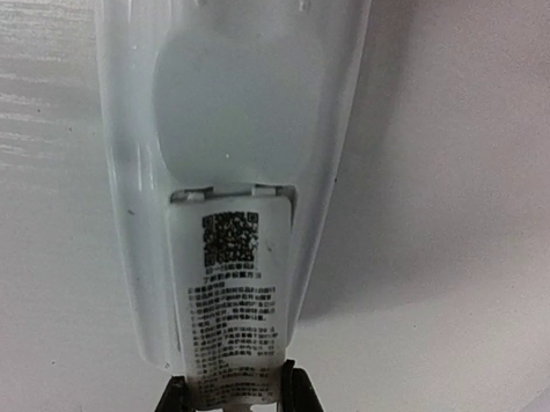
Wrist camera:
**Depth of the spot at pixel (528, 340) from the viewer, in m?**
Roughly 0.252 m from the viewpoint.

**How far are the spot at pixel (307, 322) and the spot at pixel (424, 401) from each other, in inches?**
My estimate is 7.1 in.

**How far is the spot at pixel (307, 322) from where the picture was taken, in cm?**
That's 14.8 cm.

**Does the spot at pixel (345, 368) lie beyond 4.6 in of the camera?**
yes

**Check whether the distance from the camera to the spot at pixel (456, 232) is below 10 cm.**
no

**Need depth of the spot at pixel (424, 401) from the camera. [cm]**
Depth: 25.8 cm.

